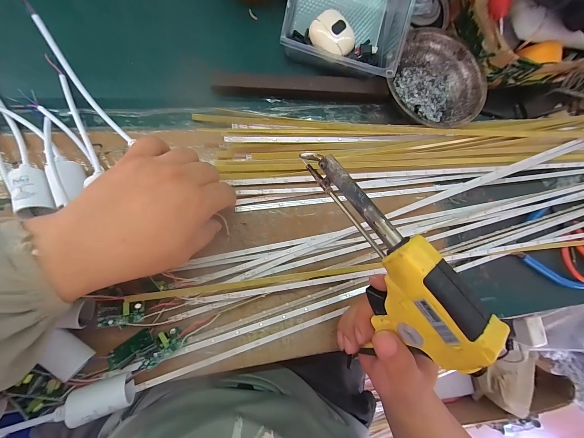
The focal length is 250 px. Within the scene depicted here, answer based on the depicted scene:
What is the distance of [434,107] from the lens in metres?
0.33

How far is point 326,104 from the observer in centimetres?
31.8

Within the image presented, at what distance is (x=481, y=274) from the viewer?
12.66 inches

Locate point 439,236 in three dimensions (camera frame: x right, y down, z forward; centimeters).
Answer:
(18.1, 2.1, 31.0)

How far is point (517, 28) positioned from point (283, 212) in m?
0.34

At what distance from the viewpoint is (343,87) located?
1.028 ft

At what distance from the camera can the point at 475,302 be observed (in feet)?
0.52

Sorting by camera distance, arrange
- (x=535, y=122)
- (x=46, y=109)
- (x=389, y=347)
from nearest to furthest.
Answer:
(x=389, y=347)
(x=46, y=109)
(x=535, y=122)

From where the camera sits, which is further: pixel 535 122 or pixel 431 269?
pixel 535 122

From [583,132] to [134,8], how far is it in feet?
1.99

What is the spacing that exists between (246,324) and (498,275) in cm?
32.2

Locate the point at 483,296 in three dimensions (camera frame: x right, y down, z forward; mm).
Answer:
(246, 100, 325)

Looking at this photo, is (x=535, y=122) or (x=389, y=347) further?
(x=535, y=122)

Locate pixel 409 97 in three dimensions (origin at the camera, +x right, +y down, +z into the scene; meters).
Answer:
(0.147, -0.151, 0.316)

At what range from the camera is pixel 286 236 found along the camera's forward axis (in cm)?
29.0

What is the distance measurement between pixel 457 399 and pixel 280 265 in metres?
0.76

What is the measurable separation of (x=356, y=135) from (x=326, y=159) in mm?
119

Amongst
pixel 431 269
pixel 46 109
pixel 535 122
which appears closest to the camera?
pixel 431 269

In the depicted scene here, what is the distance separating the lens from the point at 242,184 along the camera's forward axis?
0.928 ft

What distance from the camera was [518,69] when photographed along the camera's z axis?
303 millimetres

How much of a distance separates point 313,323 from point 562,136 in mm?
402

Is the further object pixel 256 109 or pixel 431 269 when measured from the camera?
pixel 256 109

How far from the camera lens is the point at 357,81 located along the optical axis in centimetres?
32.1
